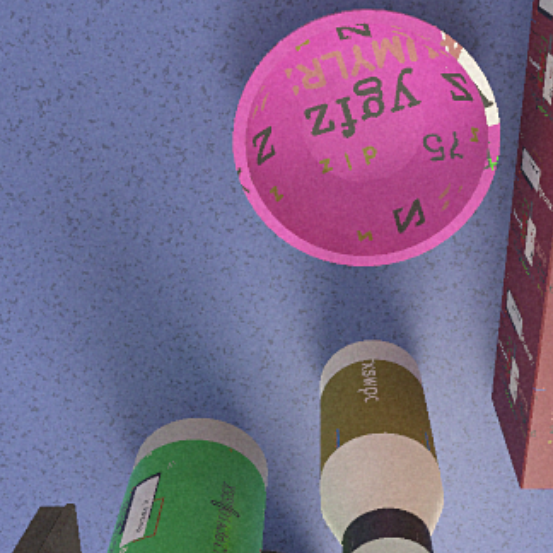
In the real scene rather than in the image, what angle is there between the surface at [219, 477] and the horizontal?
90 degrees
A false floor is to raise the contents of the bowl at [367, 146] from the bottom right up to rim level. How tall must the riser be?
3 centimeters
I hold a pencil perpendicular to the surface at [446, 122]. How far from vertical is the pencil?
37 degrees
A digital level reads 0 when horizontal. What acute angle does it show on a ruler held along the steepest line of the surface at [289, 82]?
40 degrees
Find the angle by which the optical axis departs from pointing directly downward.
27 degrees
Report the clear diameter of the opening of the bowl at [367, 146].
8 centimeters
